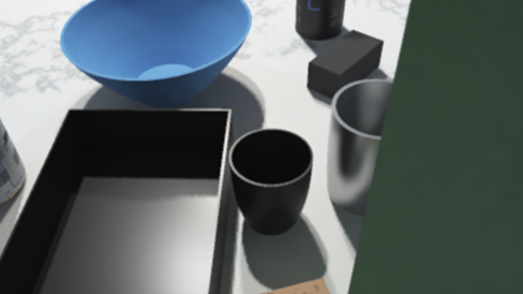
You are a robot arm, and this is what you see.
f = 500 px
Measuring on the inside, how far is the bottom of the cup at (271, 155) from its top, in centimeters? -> 5.6
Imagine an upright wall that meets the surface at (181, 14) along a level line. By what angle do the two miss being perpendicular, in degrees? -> 53
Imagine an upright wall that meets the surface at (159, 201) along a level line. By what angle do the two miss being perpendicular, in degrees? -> 0
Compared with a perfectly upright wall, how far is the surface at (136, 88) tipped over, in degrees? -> 32
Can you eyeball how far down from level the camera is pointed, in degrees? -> 43
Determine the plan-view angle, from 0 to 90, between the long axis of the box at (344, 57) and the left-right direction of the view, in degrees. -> 50
